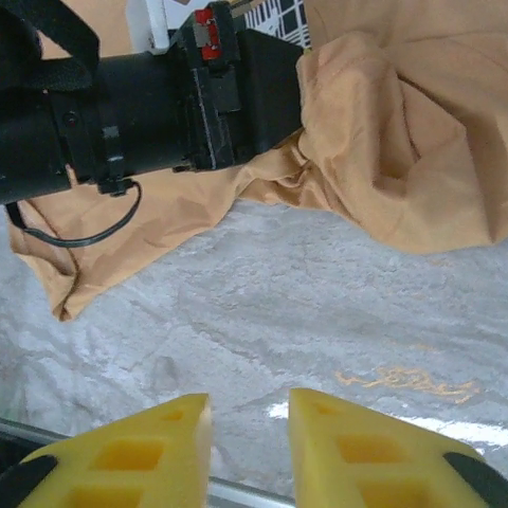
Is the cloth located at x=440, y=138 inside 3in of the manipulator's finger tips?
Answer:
no
